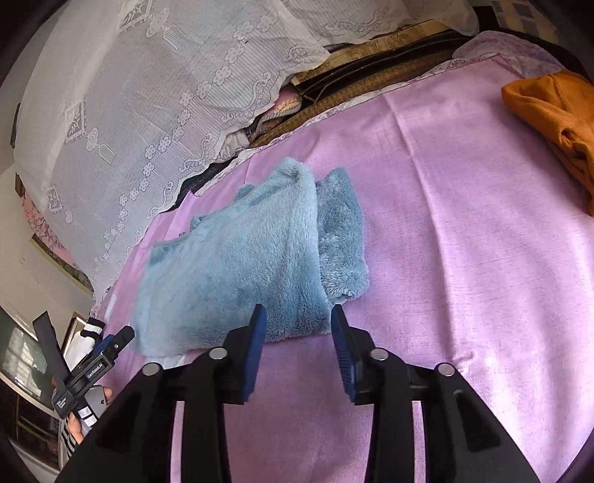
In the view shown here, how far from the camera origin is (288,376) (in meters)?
0.139

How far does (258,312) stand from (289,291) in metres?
0.043

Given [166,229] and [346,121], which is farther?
[166,229]

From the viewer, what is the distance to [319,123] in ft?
1.025

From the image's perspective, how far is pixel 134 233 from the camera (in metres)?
0.721

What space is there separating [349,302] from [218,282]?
117mm

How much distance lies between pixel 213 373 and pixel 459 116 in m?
0.303

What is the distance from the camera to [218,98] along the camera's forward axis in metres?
0.436

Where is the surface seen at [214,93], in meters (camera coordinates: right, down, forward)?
(-0.203, -0.385, 0.426)

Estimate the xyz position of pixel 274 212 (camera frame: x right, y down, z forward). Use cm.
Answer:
(-2.1, -3.6, 19.7)

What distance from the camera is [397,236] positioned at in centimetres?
16.2

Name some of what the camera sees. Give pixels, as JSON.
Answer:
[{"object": "orange garment", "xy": [557, 123]}]

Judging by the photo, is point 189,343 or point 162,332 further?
point 162,332

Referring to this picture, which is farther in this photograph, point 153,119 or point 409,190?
point 153,119

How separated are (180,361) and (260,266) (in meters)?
0.153

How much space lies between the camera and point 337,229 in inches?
7.09

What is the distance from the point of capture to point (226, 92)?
0.423 meters

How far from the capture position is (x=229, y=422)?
0.135 metres
